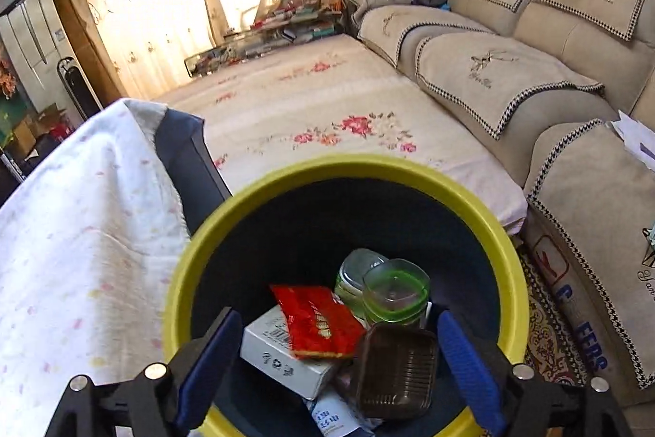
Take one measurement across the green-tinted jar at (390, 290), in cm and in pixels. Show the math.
True span ≈ 5.4 cm
Edge pixels: (362, 289), (429, 292)
Span in the image = sqrt((429 - 362)^2 + (292 - 289)^2) = 67 px
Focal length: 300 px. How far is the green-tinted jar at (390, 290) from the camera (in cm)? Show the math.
Distance = focal length * true span / span in the image = 300 * 5.4 / 67 = 24.2 cm
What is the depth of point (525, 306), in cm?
13.8
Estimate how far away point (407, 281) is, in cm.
23.3
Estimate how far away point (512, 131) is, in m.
0.69
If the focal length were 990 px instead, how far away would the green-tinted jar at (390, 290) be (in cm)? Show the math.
Distance = focal length * true span / span in the image = 990 * 5.4 / 67 = 79.8 cm
